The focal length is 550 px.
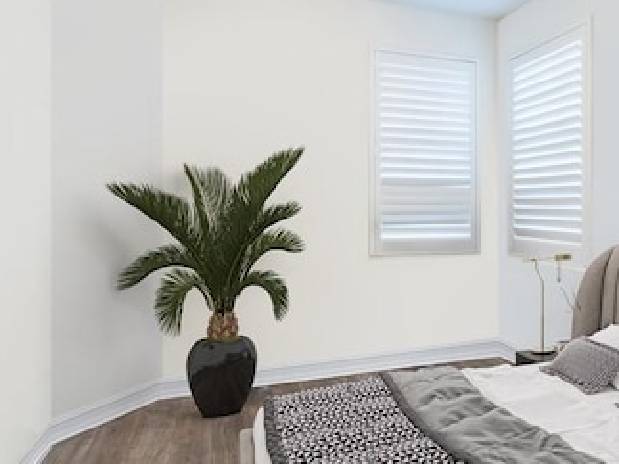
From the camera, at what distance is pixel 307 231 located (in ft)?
14.3

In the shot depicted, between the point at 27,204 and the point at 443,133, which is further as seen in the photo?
the point at 443,133

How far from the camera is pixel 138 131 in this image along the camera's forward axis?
3.93 metres

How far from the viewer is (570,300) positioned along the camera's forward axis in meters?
3.66

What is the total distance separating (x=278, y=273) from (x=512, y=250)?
1.96 m

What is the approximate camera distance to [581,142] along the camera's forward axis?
11.3ft

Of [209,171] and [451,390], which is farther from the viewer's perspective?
[209,171]

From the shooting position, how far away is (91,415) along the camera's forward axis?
148 inches

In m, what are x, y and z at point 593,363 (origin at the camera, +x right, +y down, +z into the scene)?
(1.35, 0.63, 2.44)

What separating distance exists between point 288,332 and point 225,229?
1121 mm

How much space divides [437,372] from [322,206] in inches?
79.9

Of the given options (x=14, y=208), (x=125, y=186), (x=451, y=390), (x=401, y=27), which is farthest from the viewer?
(x=401, y=27)

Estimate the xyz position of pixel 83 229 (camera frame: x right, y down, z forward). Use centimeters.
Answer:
(-134, -3, 370)

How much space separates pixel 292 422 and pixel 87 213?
7.01 feet

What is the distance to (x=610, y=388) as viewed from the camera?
2.36 m

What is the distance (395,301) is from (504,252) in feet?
3.50

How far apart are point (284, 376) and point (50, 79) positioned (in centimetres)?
254

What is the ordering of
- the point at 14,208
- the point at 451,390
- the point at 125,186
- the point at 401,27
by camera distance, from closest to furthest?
the point at 451,390 < the point at 14,208 < the point at 125,186 < the point at 401,27

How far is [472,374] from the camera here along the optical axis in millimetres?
2651

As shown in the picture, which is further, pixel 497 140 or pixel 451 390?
pixel 497 140

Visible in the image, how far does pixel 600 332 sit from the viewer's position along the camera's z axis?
8.83 feet

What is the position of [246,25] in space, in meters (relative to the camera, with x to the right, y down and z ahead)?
(-0.45, -1.56, 4.20)

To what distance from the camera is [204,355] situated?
3.70 meters
